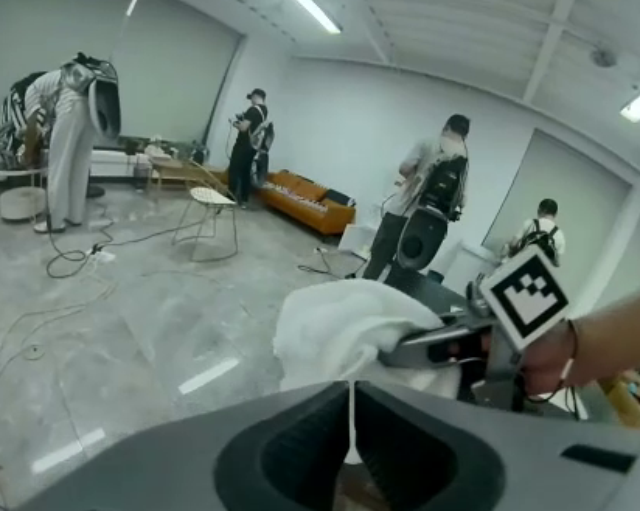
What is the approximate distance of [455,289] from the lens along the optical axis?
2.421 m

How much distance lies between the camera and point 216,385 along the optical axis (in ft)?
3.046

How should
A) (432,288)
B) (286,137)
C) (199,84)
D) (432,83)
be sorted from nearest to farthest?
(432,288)
(432,83)
(199,84)
(286,137)

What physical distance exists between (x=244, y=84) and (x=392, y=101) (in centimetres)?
239.6

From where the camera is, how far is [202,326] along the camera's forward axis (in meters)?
1.211

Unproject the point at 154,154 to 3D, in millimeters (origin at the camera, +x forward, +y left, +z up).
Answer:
(2554, 2089, 1263)

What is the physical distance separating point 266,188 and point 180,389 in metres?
3.123

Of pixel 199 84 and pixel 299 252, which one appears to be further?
pixel 199 84

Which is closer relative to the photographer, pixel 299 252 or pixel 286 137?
pixel 299 252

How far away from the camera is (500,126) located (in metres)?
2.261

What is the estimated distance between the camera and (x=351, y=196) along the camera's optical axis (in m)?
3.501

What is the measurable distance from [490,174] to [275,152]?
3.517m

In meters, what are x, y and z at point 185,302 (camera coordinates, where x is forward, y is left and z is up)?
(1.335, 0.822, -0.277)

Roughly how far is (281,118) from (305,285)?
11.269ft

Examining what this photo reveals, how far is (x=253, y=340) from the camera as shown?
49.36 inches

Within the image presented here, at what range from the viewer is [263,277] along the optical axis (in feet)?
6.197

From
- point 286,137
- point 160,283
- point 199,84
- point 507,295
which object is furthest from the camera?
point 286,137

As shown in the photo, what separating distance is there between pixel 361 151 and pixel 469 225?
6.199 ft

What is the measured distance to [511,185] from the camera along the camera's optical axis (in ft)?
7.709

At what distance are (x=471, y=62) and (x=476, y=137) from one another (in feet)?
3.147

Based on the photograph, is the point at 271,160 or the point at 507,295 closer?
the point at 507,295

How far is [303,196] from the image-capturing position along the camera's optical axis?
3.550m

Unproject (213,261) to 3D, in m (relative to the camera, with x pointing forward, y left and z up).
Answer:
(1.854, 0.868, -0.047)
